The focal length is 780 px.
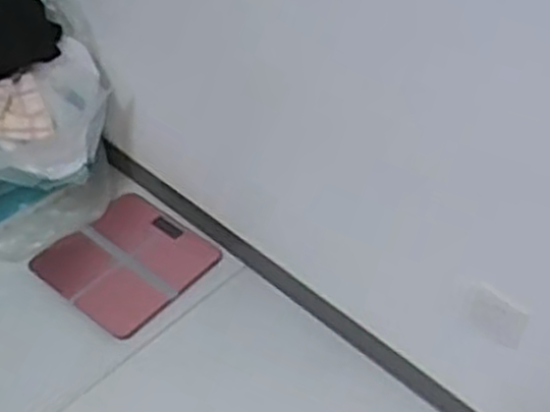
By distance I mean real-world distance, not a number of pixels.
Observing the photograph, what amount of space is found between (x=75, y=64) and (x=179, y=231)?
15.06 inches

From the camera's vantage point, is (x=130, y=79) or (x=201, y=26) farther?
(x=130, y=79)

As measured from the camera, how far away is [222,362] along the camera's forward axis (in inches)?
55.81

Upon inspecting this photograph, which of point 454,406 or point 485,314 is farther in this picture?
point 454,406

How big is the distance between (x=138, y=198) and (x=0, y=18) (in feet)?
1.445

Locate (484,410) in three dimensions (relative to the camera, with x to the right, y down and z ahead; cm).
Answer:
(34.3, 33.6, 125.3)

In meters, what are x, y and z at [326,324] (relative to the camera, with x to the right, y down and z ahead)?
(0.098, 0.223, 1.466)

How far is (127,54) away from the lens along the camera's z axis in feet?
4.989

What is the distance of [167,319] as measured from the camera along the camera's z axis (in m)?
1.457

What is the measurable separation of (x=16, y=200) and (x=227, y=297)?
1.486 ft

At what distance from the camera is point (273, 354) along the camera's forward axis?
1433mm

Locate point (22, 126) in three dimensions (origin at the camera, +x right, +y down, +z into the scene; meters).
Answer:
(-0.446, -0.141, 1.418)

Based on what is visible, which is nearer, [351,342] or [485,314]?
[485,314]

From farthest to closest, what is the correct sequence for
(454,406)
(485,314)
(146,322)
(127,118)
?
(127,118)
(146,322)
(454,406)
(485,314)

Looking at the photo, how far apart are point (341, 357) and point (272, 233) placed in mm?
263

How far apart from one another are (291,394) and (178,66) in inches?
25.11

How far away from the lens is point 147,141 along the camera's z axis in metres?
1.628

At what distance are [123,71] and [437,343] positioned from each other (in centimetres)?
80.8

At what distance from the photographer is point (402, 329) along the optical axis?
131.4cm

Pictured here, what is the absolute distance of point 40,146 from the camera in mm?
1425

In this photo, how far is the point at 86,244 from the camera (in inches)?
61.47

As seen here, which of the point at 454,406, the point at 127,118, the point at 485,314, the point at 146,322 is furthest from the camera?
the point at 127,118

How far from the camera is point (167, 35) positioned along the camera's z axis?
4.642 ft
